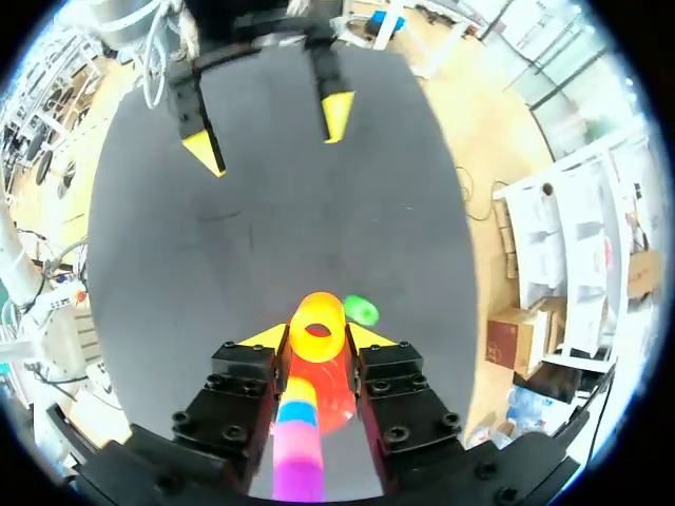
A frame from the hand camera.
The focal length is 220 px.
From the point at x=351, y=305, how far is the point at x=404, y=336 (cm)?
10.9 centimetres
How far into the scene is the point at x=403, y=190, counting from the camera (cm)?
30.6 centimetres
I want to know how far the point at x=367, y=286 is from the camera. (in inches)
11.2 inches
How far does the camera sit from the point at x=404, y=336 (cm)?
28.5 centimetres
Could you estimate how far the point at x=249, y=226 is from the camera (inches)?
10.8 inches
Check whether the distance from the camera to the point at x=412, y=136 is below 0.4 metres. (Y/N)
Y
